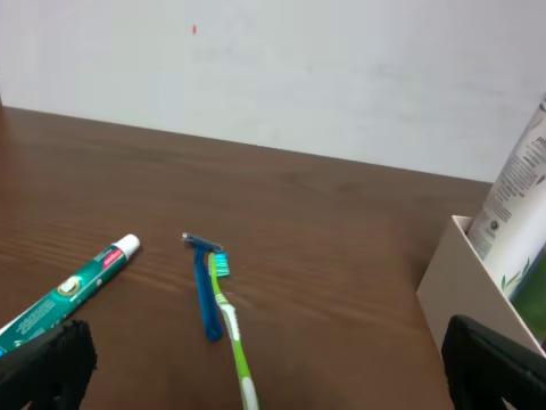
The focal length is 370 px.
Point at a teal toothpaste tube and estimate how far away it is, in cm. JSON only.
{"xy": [43, 317], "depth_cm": 27.5}
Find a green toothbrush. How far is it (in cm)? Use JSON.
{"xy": [217, 257], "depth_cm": 35.7}
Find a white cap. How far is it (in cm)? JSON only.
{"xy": [129, 243], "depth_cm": 34.6}
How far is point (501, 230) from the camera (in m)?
0.259
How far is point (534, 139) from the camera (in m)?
0.250
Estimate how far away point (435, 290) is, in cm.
31.9
